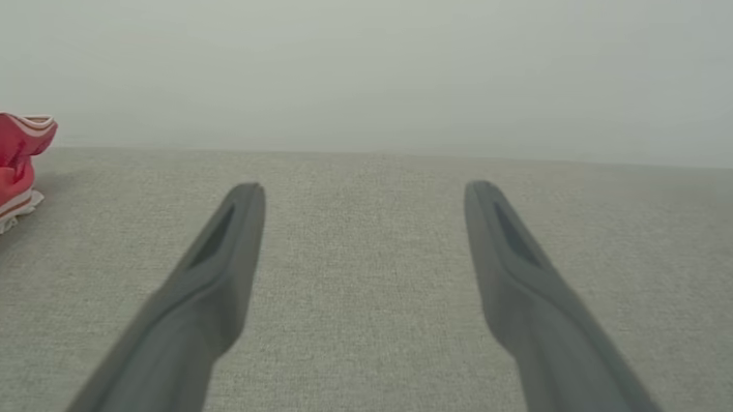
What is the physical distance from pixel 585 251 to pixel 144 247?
0.991ft

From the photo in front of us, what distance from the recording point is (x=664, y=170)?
0.501 metres

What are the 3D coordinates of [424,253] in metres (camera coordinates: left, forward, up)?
(-0.039, 0.347, -0.032)

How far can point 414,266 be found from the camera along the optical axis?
1.098 feet

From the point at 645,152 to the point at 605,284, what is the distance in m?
0.473

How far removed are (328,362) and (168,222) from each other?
0.168 metres

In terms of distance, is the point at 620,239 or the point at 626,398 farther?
the point at 620,239

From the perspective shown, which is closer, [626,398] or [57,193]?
[626,398]

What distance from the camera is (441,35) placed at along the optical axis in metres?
0.607

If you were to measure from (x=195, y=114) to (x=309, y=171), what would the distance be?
279 mm

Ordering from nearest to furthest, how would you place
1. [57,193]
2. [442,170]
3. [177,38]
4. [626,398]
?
1. [626,398]
2. [57,193]
3. [442,170]
4. [177,38]

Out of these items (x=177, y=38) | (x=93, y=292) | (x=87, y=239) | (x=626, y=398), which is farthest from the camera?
(x=177, y=38)

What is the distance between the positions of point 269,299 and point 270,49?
0.396 meters

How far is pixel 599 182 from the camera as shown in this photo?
0.459 m

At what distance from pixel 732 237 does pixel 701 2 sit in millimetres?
378

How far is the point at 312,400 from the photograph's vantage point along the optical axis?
251 millimetres

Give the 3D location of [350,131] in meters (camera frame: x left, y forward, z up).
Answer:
(0.023, 0.672, 0.099)

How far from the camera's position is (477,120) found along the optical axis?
0.671 metres

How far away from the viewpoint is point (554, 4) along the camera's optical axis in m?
0.593

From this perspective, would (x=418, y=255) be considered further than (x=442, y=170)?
No

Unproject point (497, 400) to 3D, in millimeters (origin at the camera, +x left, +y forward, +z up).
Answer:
(-64, 256, -96)

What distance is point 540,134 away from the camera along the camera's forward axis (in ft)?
2.256

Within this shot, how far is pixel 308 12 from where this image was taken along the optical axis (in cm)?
58.5
